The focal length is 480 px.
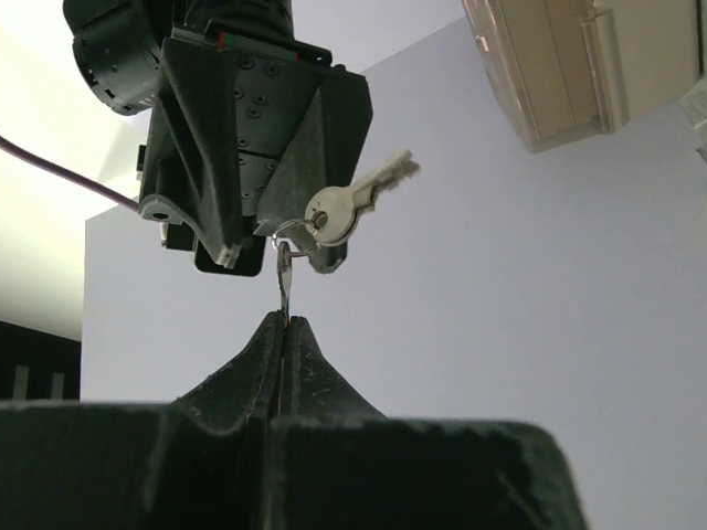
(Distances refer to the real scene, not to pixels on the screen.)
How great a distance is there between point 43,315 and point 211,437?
69.97 inches

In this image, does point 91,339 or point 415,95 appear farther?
point 91,339

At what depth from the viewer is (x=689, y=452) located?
24.22 inches

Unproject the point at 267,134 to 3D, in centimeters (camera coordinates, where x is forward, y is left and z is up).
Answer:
(20.1, 3.7, 5.6)

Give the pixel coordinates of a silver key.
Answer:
(284,276)

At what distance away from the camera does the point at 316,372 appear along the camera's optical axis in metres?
0.095

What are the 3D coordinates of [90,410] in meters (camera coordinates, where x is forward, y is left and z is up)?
(0.033, 0.019, -0.011)

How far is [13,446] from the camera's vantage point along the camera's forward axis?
0.030m

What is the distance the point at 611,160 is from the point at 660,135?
0.227 feet

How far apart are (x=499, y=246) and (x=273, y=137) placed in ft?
2.051

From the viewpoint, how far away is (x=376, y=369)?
79.7 centimetres

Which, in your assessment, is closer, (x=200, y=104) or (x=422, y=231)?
(x=200, y=104)

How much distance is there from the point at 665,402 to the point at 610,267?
0.612 feet

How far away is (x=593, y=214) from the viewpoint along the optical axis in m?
0.730

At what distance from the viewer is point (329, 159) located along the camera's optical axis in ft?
0.527

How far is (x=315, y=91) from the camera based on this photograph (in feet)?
0.604

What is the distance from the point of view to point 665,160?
0.712m
